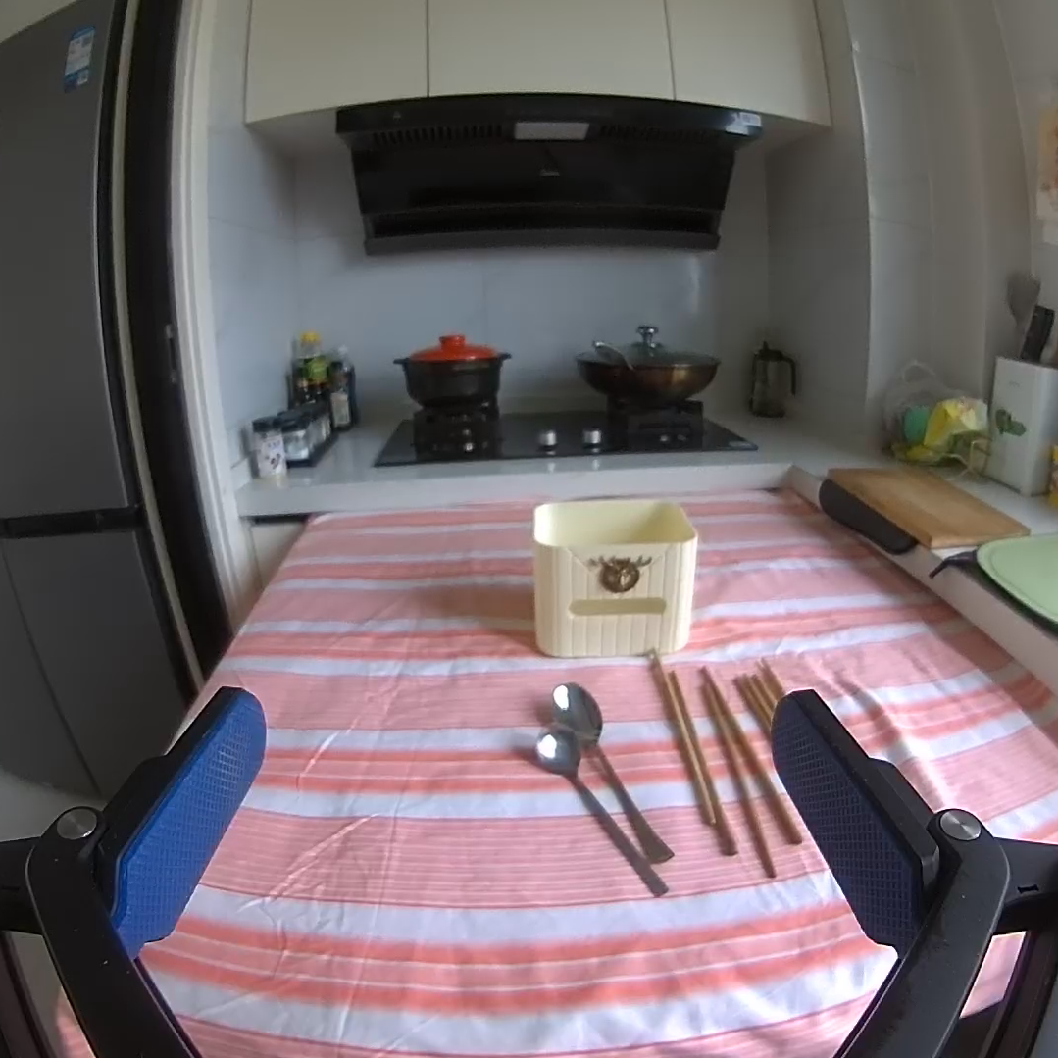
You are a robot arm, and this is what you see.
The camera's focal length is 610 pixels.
how far away is the cream utensil box @ (615, 565) from the camera in this shot
1) 566 mm 2) 322 mm
Answer: 1
To pick up the cream utensil box @ (615, 565), how wide is it across?
1) 226 mm 2) 155 mm
Answer: 2
What's the range from the camera to the fridge?
1) 858 mm 2) 406 mm
Answer: 1
Find the distance between the round steel spoon @ (577, 711) and the camera.
1) 1568 mm 2) 499 mm 3) 884 mm 4) 282 mm
Answer: 2
